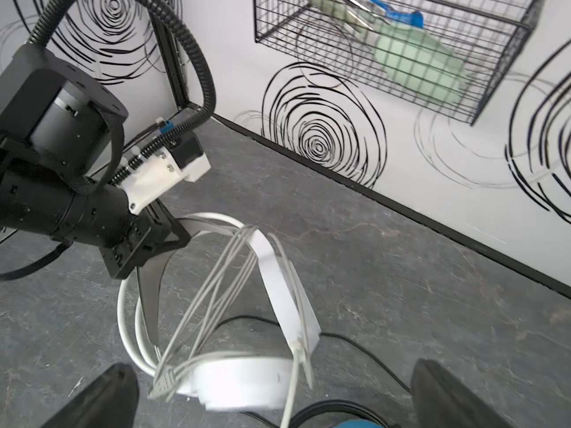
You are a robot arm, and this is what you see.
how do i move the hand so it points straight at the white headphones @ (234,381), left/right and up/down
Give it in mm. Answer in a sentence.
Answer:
The horizontal and vertical correction to target the white headphones @ (234,381) is 29 millimetres to the left and 135 millimetres down.
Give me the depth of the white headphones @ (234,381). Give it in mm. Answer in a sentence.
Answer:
The depth of the white headphones @ (234,381) is 235 millimetres.
